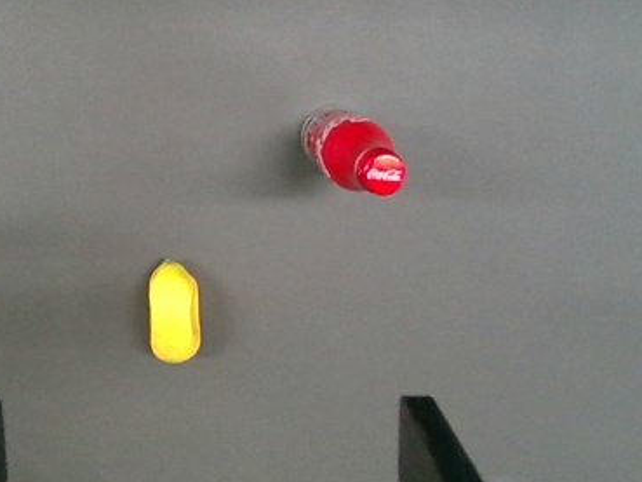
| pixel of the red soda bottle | [357, 152] |
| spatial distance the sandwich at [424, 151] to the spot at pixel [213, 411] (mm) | Not in frame |
